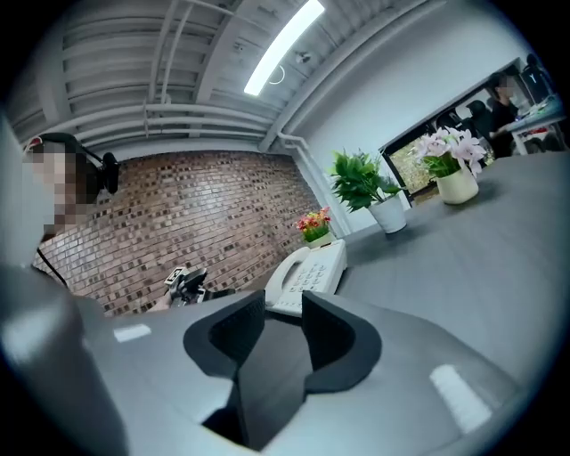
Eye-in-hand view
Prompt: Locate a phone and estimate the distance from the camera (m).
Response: column 307, row 272, 0.3 m

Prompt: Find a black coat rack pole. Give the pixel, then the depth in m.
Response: I don't see any black coat rack pole in this image.

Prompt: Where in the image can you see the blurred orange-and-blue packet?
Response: I can't see the blurred orange-and-blue packet here.

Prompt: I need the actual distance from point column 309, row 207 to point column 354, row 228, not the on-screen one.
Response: 0.9 m or so.

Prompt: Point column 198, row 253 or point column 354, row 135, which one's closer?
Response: Going with point column 198, row 253.

